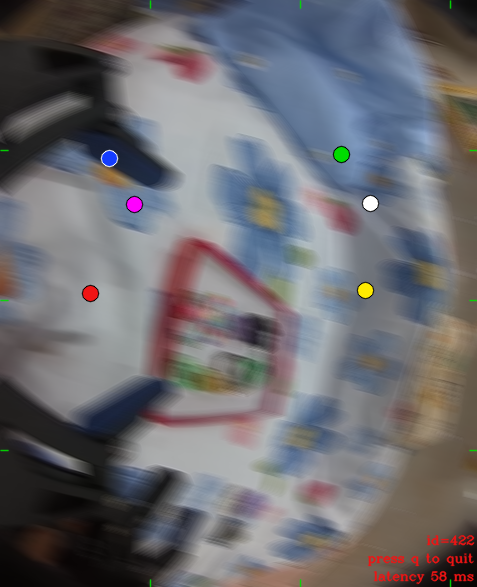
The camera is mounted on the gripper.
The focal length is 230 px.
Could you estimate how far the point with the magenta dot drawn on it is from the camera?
6.2 in
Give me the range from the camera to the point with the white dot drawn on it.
23.3 in
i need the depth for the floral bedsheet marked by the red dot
5.5 in
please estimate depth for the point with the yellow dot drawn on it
22.1 in
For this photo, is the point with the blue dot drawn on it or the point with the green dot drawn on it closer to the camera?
the point with the blue dot drawn on it
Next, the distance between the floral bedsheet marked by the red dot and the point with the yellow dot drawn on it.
24.9 in
